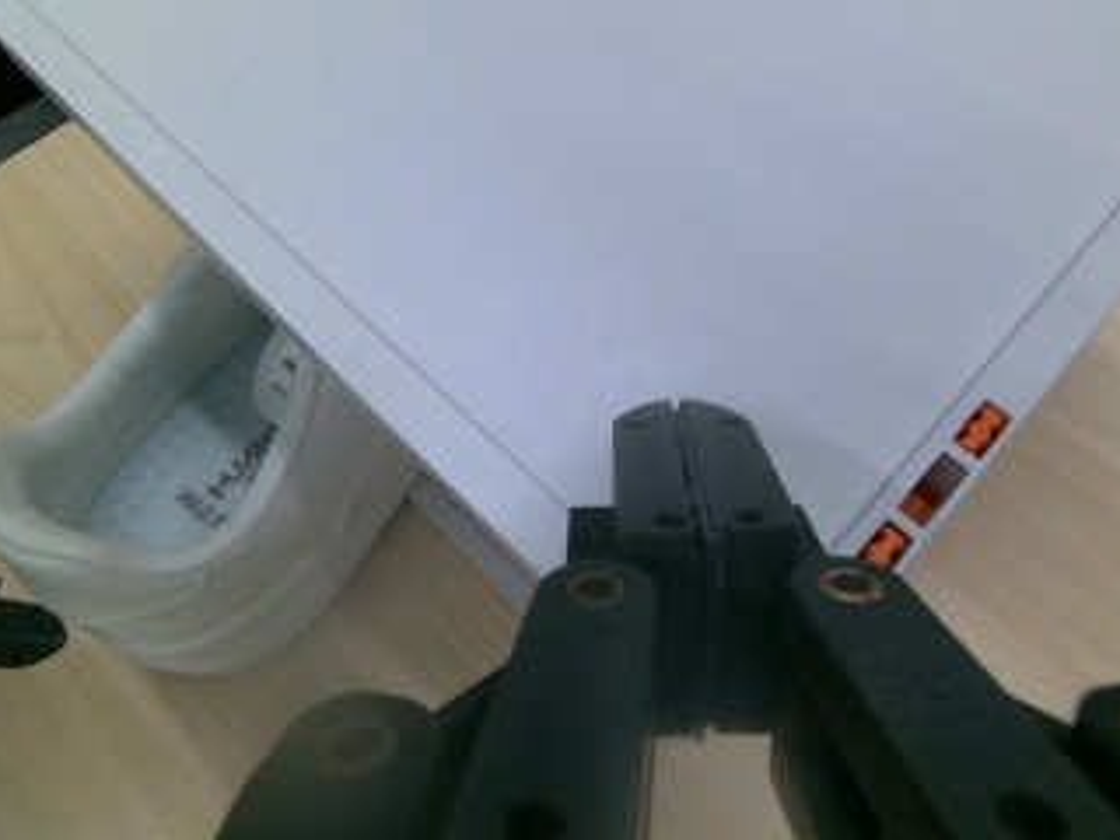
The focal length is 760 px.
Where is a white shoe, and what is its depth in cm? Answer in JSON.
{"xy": [183, 502], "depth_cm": 24.9}
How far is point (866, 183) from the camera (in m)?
0.14
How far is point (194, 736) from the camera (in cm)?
26.2
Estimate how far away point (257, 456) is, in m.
0.26
